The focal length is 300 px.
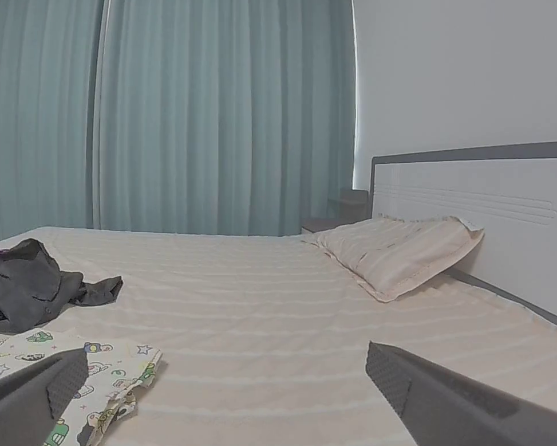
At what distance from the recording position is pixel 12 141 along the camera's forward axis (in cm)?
153.0

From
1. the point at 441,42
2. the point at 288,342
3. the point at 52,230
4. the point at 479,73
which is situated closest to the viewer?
the point at 288,342

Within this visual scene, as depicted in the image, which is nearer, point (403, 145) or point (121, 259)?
point (121, 259)

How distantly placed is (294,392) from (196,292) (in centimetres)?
44.6

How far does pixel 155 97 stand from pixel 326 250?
4.628ft

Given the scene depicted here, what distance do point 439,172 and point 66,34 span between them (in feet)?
7.85

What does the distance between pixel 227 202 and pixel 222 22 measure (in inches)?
47.51

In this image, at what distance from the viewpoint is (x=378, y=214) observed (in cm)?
163.9

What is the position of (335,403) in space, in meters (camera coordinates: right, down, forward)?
(0.097, 0.277, 0.427)

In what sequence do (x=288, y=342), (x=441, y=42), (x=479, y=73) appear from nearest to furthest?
(x=288, y=342) < (x=479, y=73) < (x=441, y=42)

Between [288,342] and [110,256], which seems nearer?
[288,342]

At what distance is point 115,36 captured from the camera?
1561 millimetres

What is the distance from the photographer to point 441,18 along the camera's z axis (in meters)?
1.04

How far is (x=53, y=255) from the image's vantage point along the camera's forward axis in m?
0.96

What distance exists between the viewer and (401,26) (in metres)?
1.33

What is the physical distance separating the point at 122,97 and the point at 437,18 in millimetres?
1817

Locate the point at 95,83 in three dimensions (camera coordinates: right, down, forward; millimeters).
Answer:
(-1185, -931, 1598)

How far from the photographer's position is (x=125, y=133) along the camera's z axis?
169.9 centimetres

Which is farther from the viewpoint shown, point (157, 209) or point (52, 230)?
point (157, 209)

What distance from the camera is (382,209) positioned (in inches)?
62.51

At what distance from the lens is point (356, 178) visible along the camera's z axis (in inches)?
78.74

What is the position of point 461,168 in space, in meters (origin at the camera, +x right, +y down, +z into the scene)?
(0.683, -0.188, 1.030)

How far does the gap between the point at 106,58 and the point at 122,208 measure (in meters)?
1.03
